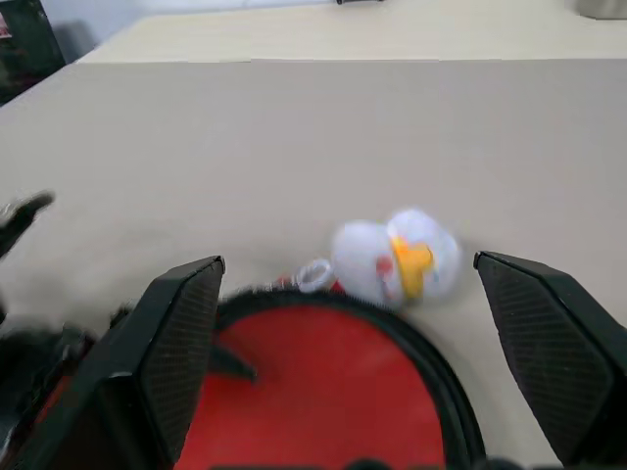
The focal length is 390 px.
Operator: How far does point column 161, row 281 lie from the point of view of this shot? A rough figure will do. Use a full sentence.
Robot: Relative to the camera, point column 161, row 281 sits at a depth of 8 cm.
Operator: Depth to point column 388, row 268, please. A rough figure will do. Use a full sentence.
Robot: Point column 388, row 268 is at a depth of 21 cm.
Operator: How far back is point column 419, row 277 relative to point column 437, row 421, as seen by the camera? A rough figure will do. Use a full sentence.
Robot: Relative to the camera, point column 419, row 277 is deeper than point column 437, row 421 by 5 cm.
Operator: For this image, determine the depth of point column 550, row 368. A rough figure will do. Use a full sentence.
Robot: In this image, the depth of point column 550, row 368 is roughly 7 cm.
